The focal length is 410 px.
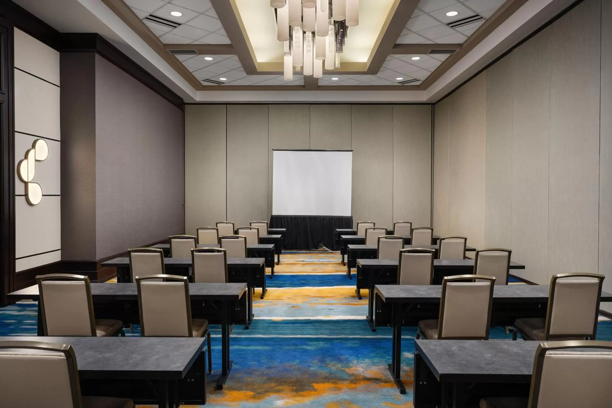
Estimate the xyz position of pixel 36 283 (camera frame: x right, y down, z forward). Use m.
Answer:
(-3.89, 1.15, 5.96)

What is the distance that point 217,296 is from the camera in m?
3.13

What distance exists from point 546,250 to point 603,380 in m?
5.27

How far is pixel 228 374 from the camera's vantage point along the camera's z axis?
3252mm

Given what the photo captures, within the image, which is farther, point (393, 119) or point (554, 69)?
point (393, 119)

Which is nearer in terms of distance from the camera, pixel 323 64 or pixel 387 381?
pixel 387 381

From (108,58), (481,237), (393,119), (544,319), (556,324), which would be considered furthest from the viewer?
(393,119)

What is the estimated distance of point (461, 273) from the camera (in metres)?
4.73

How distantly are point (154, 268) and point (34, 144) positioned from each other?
3335 mm

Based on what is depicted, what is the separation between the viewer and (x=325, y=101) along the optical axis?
37.9 ft

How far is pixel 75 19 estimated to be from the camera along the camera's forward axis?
5941mm

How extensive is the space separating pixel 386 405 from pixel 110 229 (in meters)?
5.95

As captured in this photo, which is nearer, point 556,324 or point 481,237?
point 556,324

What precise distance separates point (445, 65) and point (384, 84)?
6.54 ft

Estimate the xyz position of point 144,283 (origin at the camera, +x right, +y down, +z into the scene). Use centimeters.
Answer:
(-110, 54, 282)

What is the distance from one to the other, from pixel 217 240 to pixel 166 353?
4.49 metres

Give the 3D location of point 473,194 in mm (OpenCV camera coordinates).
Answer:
(3623, -201, 8953)

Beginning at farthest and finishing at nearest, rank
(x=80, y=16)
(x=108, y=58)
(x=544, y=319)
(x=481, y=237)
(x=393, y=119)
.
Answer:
(x=393, y=119)
(x=481, y=237)
(x=108, y=58)
(x=80, y=16)
(x=544, y=319)

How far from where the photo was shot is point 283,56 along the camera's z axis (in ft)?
29.7

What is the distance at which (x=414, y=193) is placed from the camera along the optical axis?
1197cm

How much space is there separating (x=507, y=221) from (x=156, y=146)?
25.1 feet

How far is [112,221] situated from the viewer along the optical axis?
23.9ft

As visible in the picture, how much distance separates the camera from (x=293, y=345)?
392 cm
